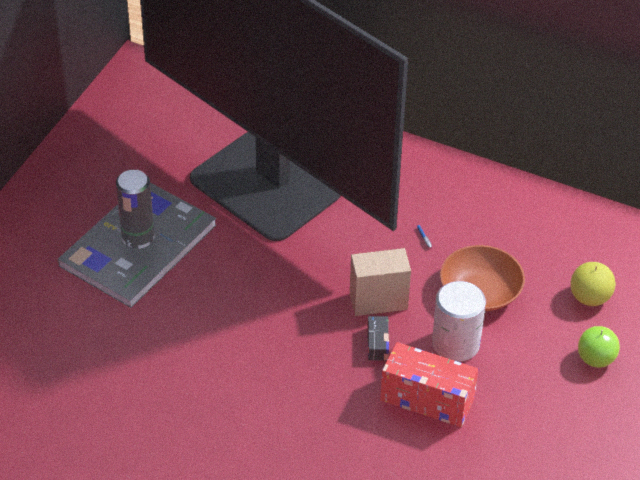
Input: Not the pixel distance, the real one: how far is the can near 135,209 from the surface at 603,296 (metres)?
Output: 0.74 metres or so.
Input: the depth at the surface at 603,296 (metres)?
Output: Its depth is about 2.64 metres.
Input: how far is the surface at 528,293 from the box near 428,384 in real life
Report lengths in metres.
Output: Roughly 0.30 metres.
